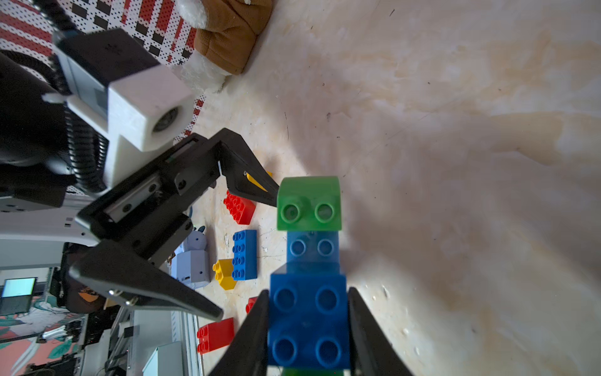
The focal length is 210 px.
The left/right gap between the gripper fingers and the blue brick seen at column 245, row 238 measures 3.3 in left.
The vertical component of the curved green brick seen at column 307, row 195's offset from the gripper axis, in the wrist image, is 1.4 in up.
Projected onto the approach axis, the distance from the fingertips to the blue brick seen at column 245, row 238 comes to 6.9 in.
